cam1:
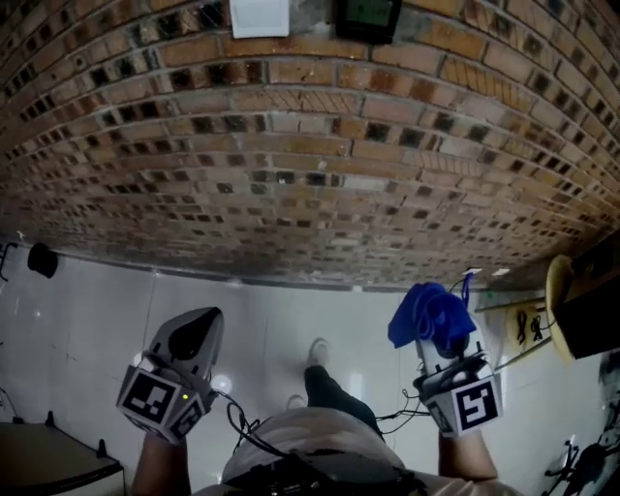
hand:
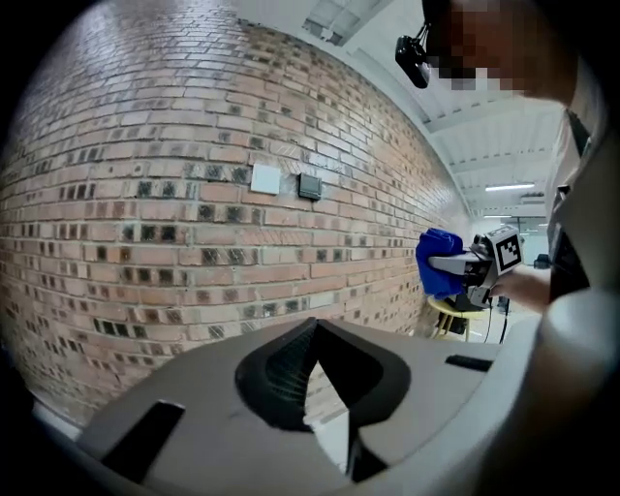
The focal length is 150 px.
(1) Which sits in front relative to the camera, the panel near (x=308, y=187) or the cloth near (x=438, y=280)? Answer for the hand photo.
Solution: The cloth
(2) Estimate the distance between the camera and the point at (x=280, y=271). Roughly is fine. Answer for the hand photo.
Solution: 48 cm
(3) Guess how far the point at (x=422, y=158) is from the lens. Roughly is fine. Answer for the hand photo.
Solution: 110 cm
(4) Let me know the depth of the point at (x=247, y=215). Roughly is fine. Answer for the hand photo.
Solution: 41 cm
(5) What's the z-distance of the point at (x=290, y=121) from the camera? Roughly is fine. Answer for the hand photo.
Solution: 45 cm
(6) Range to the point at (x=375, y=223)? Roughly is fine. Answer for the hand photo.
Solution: 71 cm
